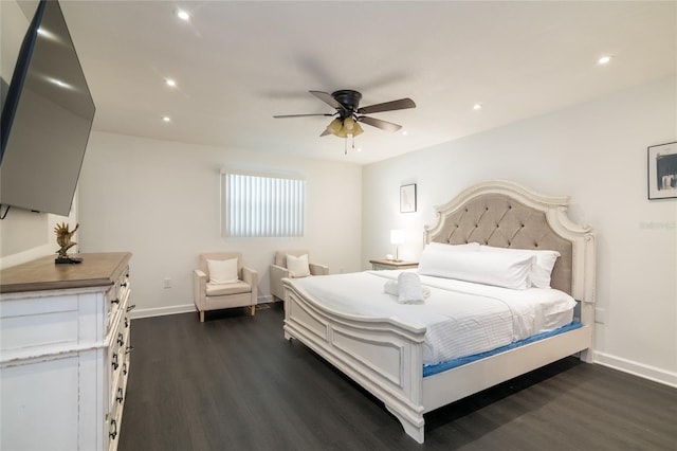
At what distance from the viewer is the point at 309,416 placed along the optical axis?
216 centimetres

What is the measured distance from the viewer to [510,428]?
203 cm

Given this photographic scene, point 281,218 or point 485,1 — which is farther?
point 281,218

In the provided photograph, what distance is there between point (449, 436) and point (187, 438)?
5.26 ft

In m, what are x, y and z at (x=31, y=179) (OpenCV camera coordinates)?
(-1.51, -0.23, 1.56)

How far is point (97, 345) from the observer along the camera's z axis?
131 centimetres

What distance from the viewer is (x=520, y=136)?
3.65m

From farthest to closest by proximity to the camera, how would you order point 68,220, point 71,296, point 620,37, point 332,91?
1. point 68,220
2. point 332,91
3. point 620,37
4. point 71,296

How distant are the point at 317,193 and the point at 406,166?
5.46 feet

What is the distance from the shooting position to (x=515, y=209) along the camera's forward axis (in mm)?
3564

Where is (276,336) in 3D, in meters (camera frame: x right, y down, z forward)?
(-0.73, 1.30, 3.71)

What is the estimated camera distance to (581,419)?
213cm

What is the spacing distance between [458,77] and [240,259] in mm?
3921

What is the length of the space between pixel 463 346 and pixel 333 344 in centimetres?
109

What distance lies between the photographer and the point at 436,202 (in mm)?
4730

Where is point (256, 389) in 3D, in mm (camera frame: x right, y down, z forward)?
(-654, 1304, 2525)

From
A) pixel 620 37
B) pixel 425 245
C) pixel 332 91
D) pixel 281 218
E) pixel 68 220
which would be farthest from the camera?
pixel 281 218

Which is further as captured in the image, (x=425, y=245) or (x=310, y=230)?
(x=310, y=230)

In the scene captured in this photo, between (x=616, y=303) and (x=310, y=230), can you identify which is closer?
(x=616, y=303)

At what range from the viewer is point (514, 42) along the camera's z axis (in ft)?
6.98

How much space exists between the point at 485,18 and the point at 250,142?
11.5 ft

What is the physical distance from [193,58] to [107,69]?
761 millimetres

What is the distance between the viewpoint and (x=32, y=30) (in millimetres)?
1351
